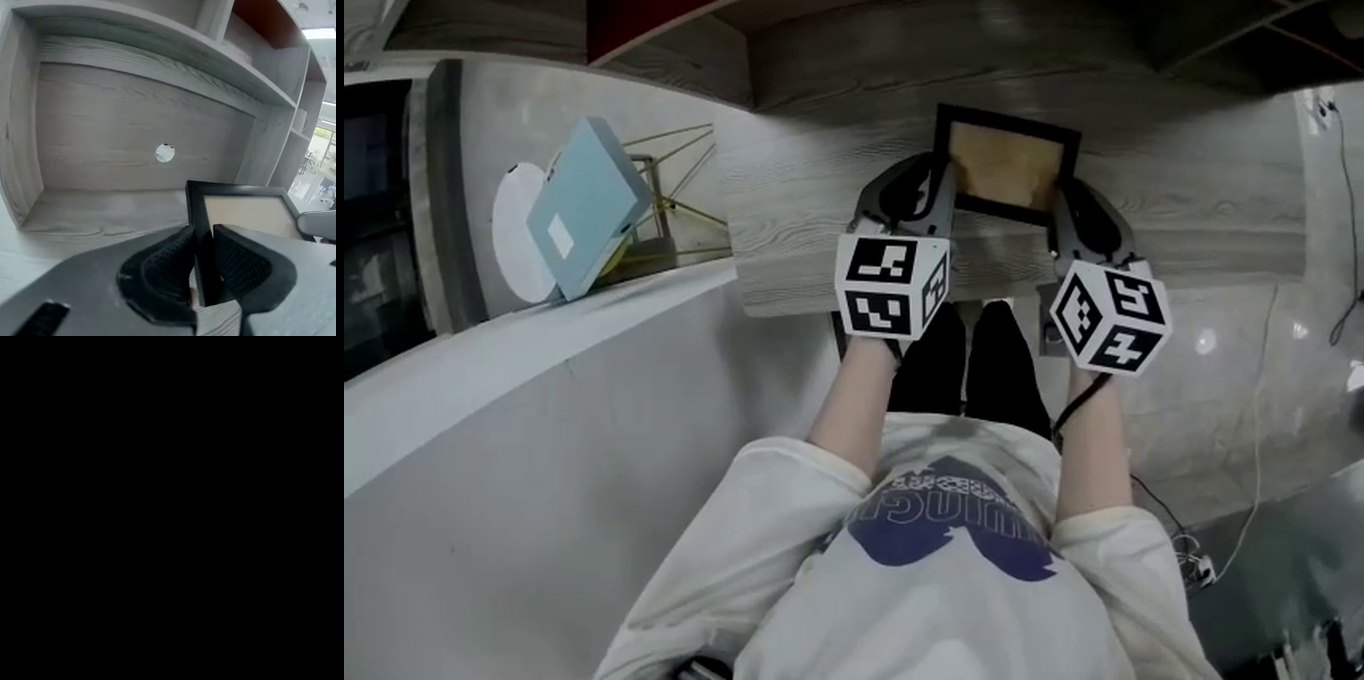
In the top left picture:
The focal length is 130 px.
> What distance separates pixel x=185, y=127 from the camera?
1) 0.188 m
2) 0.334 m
2) 0.334 m
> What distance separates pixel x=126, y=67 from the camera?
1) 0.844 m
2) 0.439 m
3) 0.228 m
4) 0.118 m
3) 0.228 m
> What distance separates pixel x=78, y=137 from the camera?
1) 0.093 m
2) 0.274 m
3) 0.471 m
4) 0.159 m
2) 0.274 m
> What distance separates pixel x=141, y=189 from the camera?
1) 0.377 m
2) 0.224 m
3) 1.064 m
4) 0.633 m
1) 0.377 m
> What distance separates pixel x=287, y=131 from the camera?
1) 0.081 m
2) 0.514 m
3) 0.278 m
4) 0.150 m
3) 0.278 m
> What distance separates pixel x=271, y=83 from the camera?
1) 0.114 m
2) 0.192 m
2) 0.192 m
